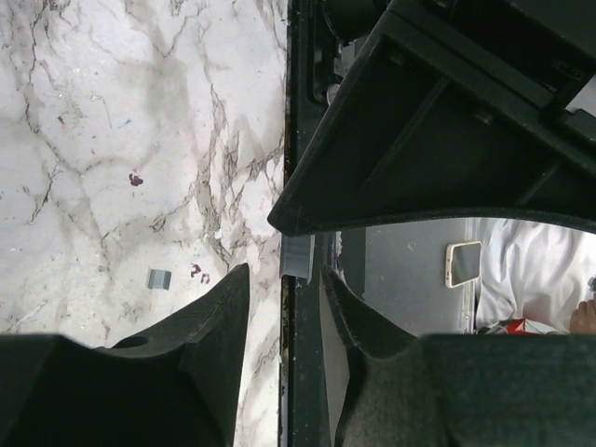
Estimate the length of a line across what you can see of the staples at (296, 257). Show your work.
True size ≈ 1.3 cm
Opposite edges: (280, 256), (312, 258)
Size in the image = √((312 - 280)² + (258 - 256)²) = 32 px
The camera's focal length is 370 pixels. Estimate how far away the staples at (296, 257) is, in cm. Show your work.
Distance = focal length · true size / size in the image = 370 · 1.3 / 32 = 15.0 cm
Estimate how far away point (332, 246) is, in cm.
40.3
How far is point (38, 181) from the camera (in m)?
0.200
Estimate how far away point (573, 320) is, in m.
0.874
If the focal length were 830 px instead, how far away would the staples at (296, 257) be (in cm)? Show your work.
Distance = focal length · true size / size in the image = 830 · 1.3 / 32 = 33.7 cm
